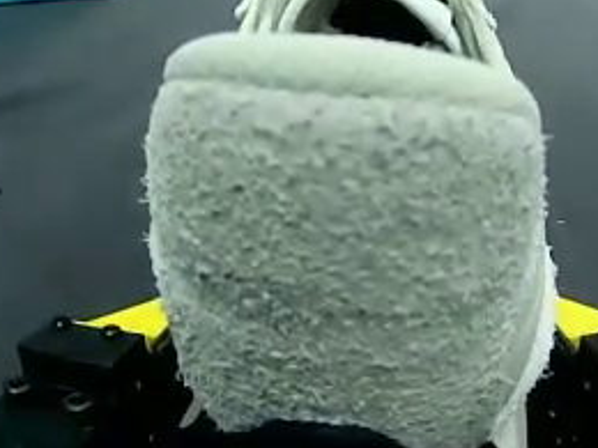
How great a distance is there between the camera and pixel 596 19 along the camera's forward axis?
33.7 cm

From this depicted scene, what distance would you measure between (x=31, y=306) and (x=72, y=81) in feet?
0.55

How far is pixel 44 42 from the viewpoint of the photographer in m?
0.31

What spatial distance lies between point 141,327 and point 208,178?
47mm

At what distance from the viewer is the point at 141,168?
0.687 ft

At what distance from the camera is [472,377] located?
64 mm

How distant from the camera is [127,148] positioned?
22.0 centimetres

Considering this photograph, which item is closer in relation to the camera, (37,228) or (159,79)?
(37,228)

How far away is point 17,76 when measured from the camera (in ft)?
0.91

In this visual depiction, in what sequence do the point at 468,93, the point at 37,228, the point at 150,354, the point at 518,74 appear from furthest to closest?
the point at 518,74
the point at 37,228
the point at 150,354
the point at 468,93

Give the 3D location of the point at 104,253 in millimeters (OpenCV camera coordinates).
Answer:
(-73, 14, 174)

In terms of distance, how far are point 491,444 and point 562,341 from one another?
0.02m

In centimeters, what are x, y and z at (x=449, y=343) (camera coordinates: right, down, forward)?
(1.9, 1.7, 6.1)

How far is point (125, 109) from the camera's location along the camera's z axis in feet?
0.80

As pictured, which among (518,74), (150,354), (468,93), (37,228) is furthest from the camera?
(518,74)

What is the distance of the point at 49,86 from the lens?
26.6cm

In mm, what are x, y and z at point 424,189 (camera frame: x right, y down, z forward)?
(14, -4, 53)

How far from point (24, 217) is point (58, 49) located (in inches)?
6.96

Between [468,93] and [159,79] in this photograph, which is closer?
[468,93]

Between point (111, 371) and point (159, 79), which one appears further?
point (159, 79)

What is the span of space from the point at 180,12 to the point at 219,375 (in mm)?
340

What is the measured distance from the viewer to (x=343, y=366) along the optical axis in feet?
0.21

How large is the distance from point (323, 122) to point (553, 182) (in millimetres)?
181
